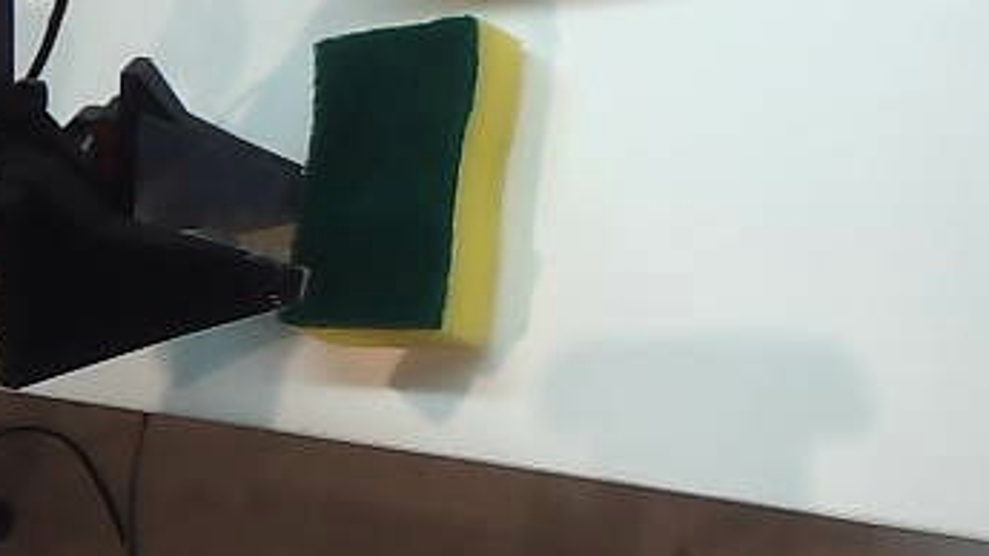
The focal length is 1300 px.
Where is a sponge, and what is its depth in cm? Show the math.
Position in the image: (411, 101)
Endpoints: (386, 344), (424, 23)
Size in the image = √((424 - 386)² + (344 - 23)²) = 323 px
Physical size ≈ 10.6 cm
Distance = focal length · physical size / size in the image = 1300 · 10.6 / 323 = 42.7 cm
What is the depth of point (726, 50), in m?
0.39
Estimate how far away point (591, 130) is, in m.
0.41
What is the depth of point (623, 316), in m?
0.39
